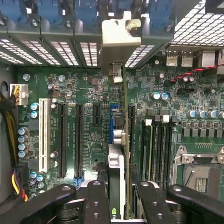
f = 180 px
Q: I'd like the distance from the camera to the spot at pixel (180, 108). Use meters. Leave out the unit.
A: 0.231
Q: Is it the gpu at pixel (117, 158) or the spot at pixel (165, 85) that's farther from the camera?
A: spot at pixel (165, 85)
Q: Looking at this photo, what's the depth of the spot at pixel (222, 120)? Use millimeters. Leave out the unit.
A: 235
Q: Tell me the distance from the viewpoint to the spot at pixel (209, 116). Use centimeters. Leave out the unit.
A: 23.0
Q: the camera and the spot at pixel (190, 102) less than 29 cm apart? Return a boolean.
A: true
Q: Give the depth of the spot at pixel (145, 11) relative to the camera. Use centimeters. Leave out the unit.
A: 11.1
